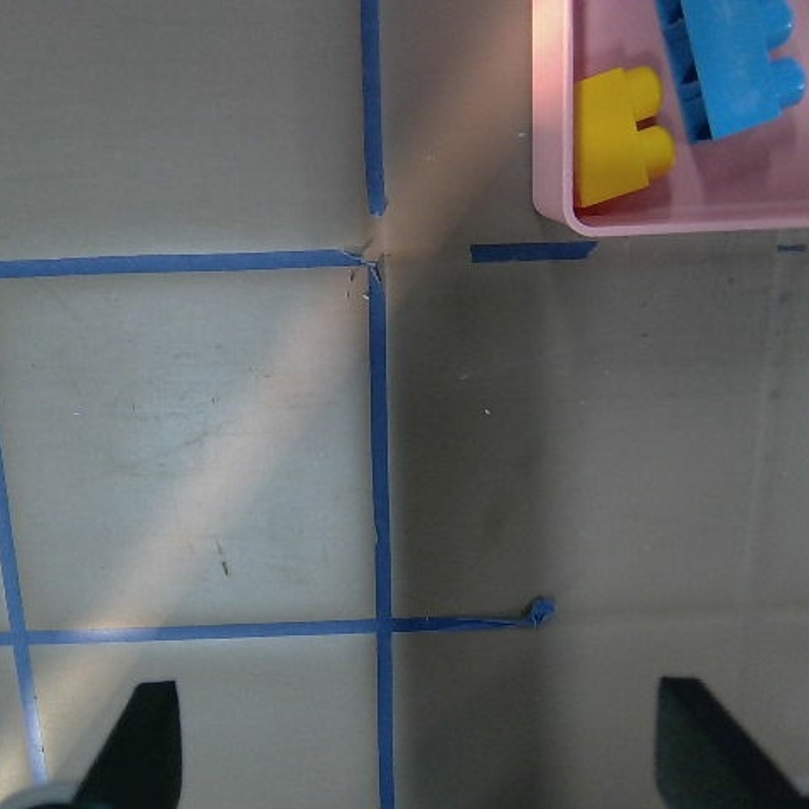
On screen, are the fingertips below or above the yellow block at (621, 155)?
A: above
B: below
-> B
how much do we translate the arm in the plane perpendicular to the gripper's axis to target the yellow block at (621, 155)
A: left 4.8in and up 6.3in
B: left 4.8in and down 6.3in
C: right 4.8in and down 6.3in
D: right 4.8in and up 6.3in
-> D
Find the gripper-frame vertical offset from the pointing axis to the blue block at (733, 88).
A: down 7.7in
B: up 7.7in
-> B
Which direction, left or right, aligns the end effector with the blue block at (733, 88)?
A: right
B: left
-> A
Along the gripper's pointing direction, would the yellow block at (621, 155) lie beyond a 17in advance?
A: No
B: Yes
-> A
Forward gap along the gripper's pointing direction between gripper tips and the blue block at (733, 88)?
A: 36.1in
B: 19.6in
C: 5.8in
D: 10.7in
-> D
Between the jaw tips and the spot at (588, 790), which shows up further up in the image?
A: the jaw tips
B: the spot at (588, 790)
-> A
